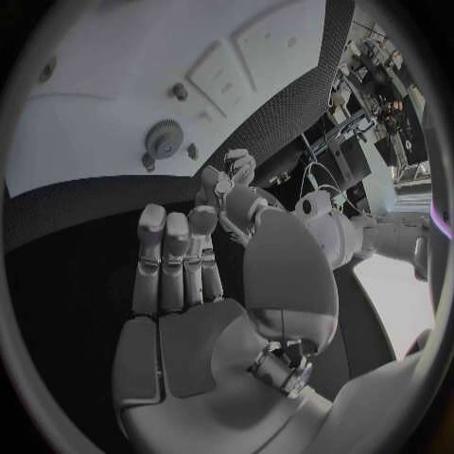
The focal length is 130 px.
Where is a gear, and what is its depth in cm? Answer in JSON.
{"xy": [165, 140], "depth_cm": 15.7}
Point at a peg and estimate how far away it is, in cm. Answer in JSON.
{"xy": [178, 91], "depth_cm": 11.0}
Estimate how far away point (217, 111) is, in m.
0.181
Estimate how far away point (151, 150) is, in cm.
16.1
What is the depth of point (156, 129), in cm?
14.1
